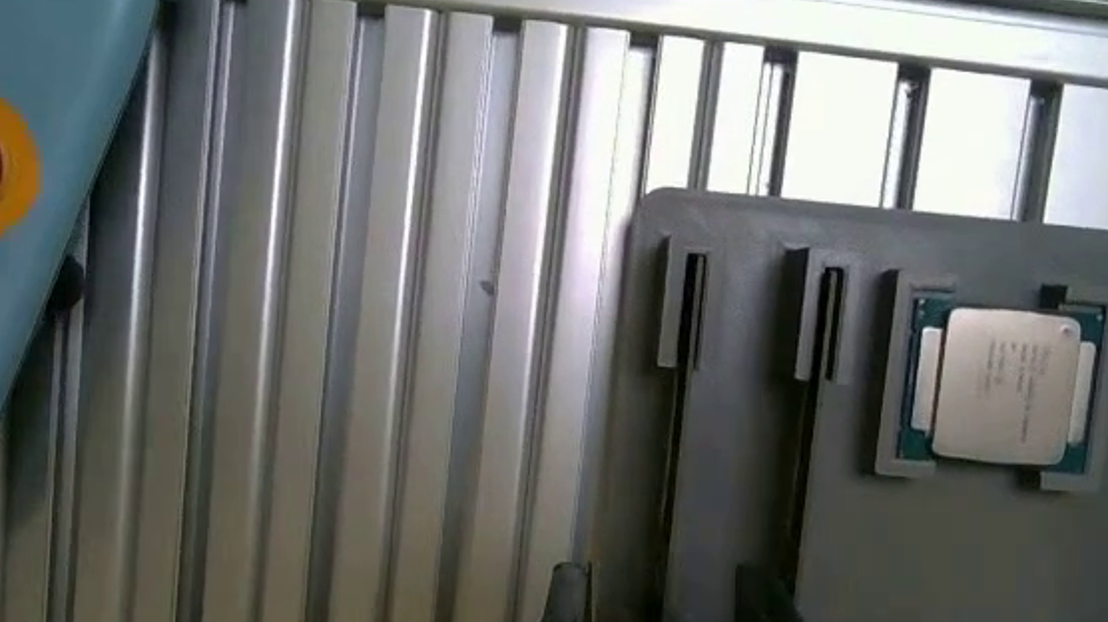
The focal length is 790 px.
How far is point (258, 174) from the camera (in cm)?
23.4
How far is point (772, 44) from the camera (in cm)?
23.2
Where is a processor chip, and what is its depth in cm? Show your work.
Position in the image: (1011, 361)
Edge pixels: (1001, 463), (1017, 311)
Apparent size = sqrt((1017 - 1001)**2 + (463 - 311)**2) = 153 px
Physical size ~ 4.2 cm
Depth = focal length * physical size / apparent size = 790 * 4.2 / 153 = 21.7 cm
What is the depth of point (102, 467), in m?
0.239
